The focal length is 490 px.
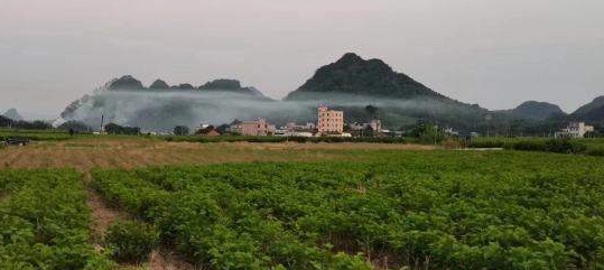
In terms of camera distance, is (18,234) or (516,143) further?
(516,143)

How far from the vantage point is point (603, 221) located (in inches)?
391

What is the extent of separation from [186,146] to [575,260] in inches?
2054

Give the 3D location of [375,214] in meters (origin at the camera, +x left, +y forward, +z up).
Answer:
(-1.47, 9.92, -1.59)

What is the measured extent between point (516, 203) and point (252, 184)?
8571mm

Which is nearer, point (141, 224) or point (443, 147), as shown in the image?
point (141, 224)

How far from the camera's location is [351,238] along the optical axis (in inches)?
389

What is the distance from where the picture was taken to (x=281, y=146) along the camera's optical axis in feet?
211

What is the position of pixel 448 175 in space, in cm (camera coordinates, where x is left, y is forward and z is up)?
(-613, 2087, -169)

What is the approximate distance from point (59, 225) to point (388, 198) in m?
7.49

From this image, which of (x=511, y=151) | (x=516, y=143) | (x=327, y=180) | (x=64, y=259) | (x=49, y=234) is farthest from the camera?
(x=516, y=143)

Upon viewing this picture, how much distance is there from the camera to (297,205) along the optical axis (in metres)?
11.1

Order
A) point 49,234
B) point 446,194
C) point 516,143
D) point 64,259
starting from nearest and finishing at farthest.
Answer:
point 64,259
point 49,234
point 446,194
point 516,143

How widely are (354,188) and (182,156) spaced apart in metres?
25.2

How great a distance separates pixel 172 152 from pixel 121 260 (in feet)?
119

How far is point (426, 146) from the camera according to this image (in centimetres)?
7272

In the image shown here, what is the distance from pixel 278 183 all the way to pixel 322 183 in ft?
6.48

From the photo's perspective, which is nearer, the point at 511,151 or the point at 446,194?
the point at 446,194

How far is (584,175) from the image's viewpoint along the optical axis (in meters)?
21.1

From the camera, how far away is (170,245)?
9615mm

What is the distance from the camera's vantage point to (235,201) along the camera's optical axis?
11.7m

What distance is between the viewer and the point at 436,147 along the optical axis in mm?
68287

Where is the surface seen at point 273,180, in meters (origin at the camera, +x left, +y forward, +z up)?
(1.02, 17.76, -1.67)
